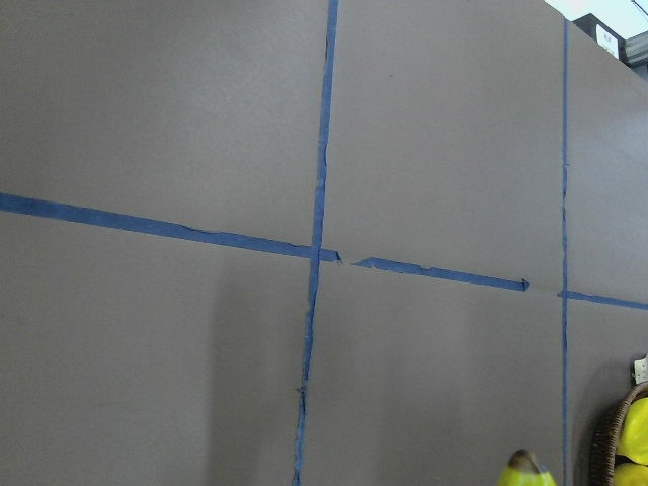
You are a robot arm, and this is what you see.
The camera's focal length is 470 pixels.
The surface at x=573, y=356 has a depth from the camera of 24 in.
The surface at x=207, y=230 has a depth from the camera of 13 in.
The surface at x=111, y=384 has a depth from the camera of 12 in.
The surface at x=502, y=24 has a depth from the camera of 23 in.
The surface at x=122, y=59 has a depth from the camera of 12 in.
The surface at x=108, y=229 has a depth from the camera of 12 in.
